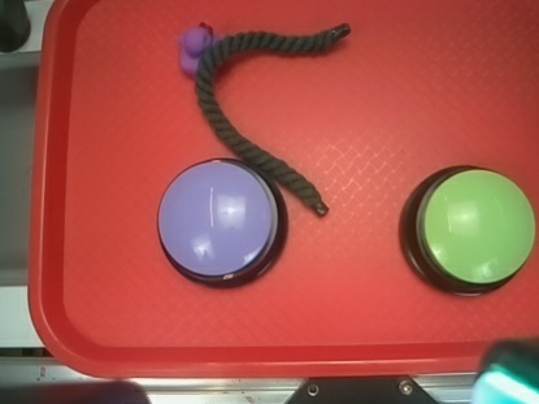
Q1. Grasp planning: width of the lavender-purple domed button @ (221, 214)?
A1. 76 mm or so.

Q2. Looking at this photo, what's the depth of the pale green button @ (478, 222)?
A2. Approximately 255 mm.

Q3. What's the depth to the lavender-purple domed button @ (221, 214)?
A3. Roughly 263 mm from the viewpoint.

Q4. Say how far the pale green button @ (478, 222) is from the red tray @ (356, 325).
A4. That's roughly 102 mm.

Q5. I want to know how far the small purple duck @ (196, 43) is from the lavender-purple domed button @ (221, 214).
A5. Around 125 mm, point to point.

